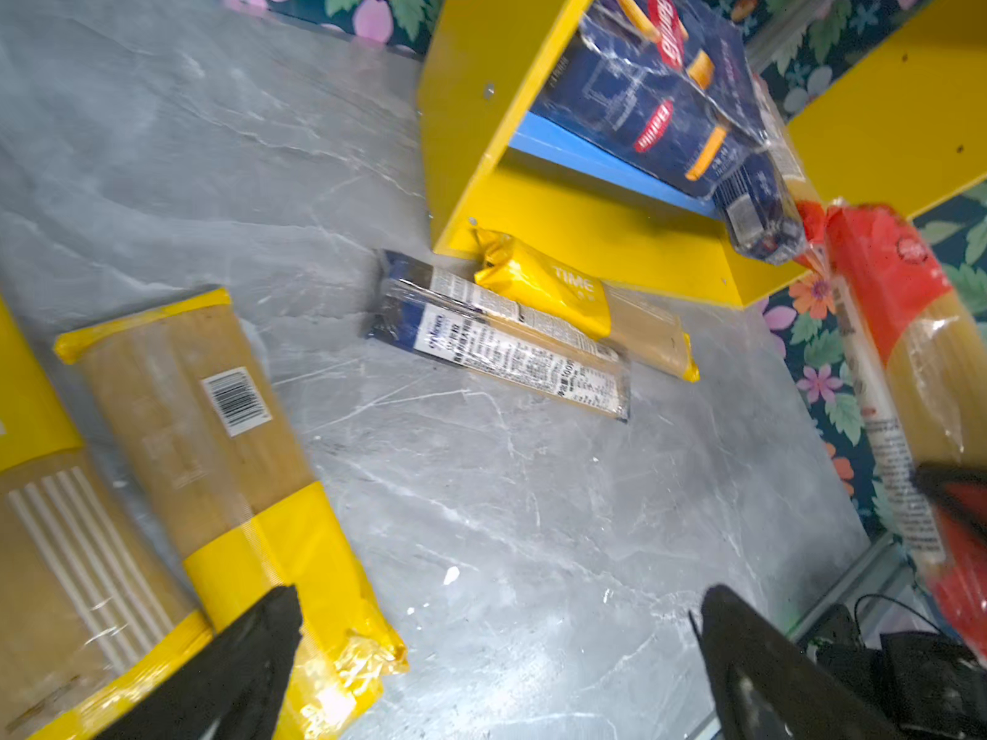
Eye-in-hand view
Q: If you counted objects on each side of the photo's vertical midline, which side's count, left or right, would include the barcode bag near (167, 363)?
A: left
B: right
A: A
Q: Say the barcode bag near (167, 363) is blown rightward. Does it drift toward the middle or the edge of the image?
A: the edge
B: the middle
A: B
